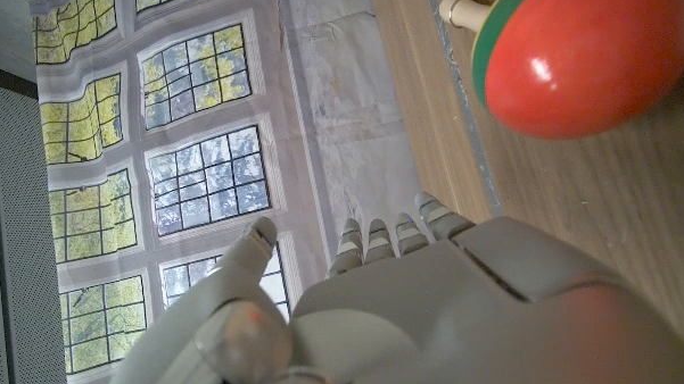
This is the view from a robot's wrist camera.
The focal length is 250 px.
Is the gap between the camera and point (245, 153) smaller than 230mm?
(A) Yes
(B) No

(B)

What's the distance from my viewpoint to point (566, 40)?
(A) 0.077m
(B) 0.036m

(A)

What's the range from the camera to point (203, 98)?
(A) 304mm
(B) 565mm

(B)

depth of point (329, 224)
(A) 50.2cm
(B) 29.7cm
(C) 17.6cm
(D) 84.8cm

(A)

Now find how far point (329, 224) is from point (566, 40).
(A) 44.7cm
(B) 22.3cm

(A)

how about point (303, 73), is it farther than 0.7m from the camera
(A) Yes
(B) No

(B)

